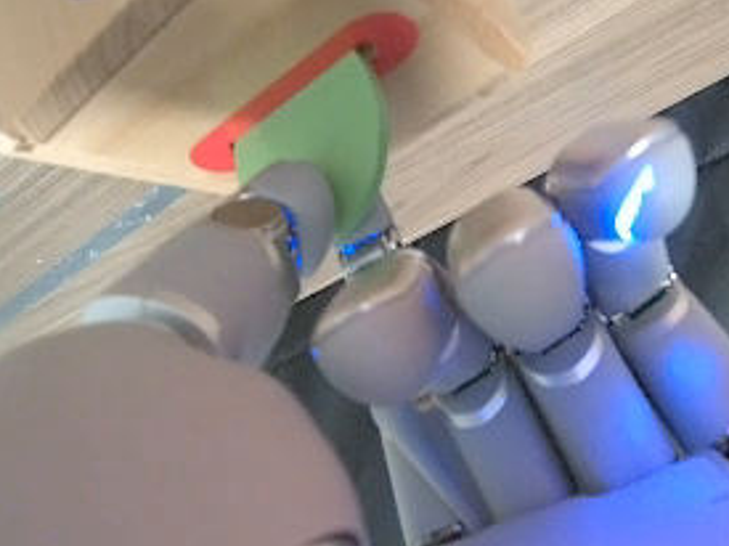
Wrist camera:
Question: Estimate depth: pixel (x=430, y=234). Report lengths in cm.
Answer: 56.2 cm.

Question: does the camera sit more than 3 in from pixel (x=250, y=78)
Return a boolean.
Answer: True

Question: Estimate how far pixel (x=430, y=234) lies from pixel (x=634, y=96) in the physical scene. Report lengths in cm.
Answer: 21.8 cm.

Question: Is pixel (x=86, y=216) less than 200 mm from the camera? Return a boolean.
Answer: False

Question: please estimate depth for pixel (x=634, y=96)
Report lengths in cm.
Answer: 40.7 cm.

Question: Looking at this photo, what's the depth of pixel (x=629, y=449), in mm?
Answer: 81 mm.

